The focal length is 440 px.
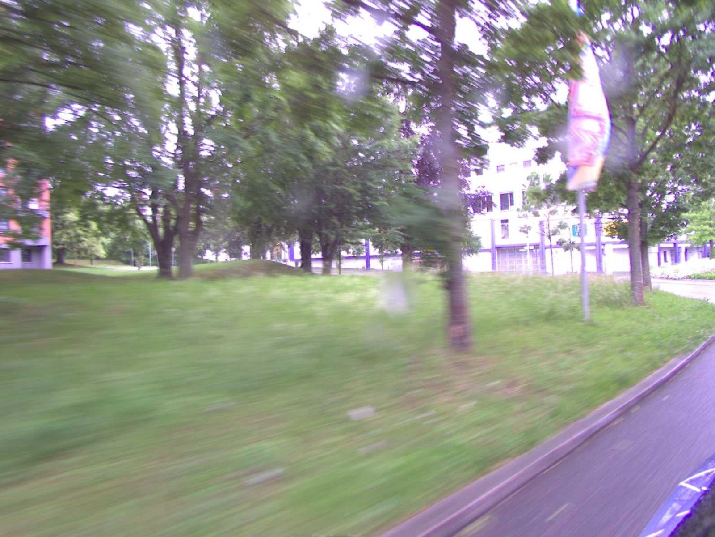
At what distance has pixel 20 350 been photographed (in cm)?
559

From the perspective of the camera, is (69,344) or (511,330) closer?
(69,344)

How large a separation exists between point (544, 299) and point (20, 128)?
33.6ft

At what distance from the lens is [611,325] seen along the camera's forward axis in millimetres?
9310

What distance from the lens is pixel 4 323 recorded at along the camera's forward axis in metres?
6.71

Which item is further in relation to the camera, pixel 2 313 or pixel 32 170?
pixel 32 170

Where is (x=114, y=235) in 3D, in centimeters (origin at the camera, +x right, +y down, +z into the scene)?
(-1568, -206, 2796)

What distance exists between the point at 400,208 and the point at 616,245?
64084mm

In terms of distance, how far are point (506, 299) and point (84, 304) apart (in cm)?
891

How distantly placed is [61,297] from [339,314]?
560cm

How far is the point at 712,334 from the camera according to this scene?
9.11 metres

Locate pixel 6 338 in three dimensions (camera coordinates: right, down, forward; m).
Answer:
(-4.95, 0.94, 6.04)

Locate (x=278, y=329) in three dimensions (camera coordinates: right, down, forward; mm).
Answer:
(-1323, 976, 7328)

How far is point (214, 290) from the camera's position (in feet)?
33.5

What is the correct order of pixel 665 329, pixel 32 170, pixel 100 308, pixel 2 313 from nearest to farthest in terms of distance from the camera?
pixel 100 308, pixel 2 313, pixel 665 329, pixel 32 170

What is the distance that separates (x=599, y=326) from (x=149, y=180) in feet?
43.0

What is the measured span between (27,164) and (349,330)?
653 inches

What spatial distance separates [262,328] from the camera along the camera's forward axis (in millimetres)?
7250

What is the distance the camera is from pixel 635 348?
23.7ft

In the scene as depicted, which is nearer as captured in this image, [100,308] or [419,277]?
[419,277]

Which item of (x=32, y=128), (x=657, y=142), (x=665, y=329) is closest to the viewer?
(x=32, y=128)

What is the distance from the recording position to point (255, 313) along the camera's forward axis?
8882 mm

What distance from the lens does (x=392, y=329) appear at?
734 cm
